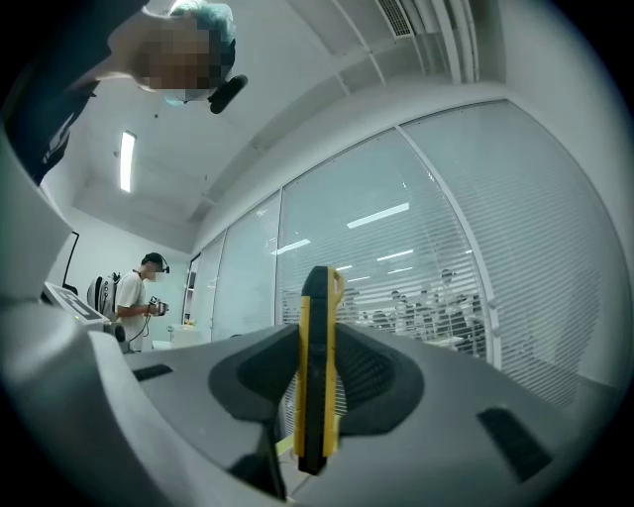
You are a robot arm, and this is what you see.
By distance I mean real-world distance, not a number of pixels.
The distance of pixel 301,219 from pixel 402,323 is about eighty-six centimetres.
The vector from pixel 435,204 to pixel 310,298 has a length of seventy-five centimetres.
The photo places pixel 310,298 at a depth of eleven centimetres.
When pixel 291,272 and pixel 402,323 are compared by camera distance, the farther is pixel 291,272.
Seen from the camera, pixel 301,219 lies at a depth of one hundred three centimetres.
